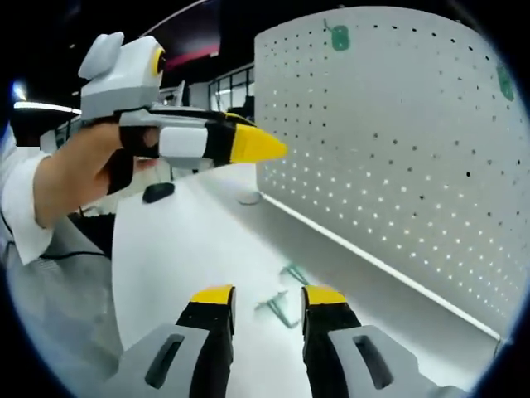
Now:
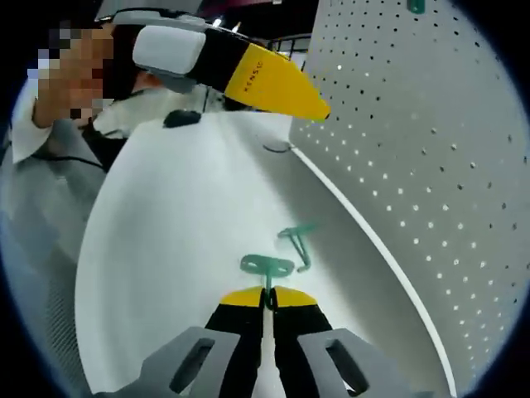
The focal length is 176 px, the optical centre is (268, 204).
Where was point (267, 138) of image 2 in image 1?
[238, 193]
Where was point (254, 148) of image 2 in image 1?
[230, 205]
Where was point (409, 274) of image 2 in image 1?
[389, 264]
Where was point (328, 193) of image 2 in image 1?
[304, 226]
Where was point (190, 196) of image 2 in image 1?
[197, 263]
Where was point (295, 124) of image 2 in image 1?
[260, 174]
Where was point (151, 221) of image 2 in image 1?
[174, 293]
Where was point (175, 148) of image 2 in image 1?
[163, 223]
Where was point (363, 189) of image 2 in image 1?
[330, 215]
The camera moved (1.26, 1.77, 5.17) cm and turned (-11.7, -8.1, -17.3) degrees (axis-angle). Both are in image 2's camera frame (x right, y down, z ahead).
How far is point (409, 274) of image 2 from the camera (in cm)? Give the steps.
Same point in image 1: (389, 264)
Lens distortion: too large to triangulate
Depth ~ 14.3 cm
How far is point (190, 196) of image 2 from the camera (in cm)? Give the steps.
Same point in image 1: (197, 263)
Lens distortion: too large to triangulate
Depth ~ 20.1 cm
